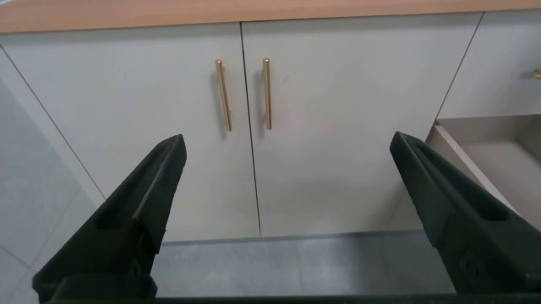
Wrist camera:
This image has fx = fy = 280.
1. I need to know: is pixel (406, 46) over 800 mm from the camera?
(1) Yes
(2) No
2
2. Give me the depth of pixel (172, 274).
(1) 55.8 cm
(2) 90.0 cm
2
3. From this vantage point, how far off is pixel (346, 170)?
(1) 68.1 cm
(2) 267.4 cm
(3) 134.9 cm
1
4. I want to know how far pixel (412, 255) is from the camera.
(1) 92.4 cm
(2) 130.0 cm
1
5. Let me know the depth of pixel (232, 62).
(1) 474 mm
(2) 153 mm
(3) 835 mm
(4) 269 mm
1
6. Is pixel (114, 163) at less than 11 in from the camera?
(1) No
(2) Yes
1
